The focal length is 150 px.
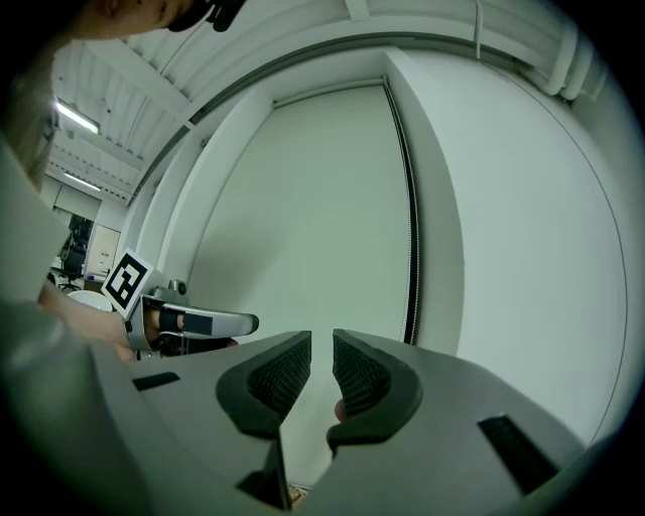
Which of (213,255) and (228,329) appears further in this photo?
(213,255)

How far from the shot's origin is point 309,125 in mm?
620

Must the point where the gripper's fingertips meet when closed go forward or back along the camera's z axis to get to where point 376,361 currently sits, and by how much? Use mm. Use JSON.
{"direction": "back", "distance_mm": 45}

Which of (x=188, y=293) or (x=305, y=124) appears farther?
(x=305, y=124)

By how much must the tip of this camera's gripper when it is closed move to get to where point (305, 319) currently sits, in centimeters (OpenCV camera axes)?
(-3.3, 10.4, 25.5)

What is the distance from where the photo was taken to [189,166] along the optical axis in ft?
3.422

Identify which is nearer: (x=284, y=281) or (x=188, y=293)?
(x=284, y=281)

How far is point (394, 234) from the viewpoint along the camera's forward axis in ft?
1.193

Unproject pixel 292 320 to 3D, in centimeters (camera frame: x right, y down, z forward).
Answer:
(-7.4, 16.5, 37.0)

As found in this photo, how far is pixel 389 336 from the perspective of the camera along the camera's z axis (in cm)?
30.4

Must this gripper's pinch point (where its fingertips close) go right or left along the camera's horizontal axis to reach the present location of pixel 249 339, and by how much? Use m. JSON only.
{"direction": "left", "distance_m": 0.200}

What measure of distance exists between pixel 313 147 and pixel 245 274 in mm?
558

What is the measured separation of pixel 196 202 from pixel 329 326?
0.677m

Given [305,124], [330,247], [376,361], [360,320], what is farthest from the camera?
[305,124]

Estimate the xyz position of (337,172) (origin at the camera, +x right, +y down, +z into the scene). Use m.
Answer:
(0.051, -0.280, 0.471)

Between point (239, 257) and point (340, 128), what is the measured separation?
0.671 m

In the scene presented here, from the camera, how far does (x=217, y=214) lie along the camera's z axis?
1.908ft

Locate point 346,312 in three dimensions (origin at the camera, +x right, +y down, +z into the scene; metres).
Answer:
(0.057, 0.131, 0.342)

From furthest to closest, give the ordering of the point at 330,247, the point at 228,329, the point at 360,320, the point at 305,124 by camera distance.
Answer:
1. the point at 305,124
2. the point at 330,247
3. the point at 360,320
4. the point at 228,329

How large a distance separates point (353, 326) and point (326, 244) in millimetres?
216

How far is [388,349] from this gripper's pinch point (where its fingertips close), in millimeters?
56

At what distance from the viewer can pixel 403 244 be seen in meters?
0.352

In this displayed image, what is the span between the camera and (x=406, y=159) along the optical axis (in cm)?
40.4

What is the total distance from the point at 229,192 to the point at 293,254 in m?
0.483

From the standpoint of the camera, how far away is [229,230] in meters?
0.531

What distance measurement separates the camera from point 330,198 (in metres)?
0.447

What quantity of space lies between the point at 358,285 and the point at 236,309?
1.215 ft
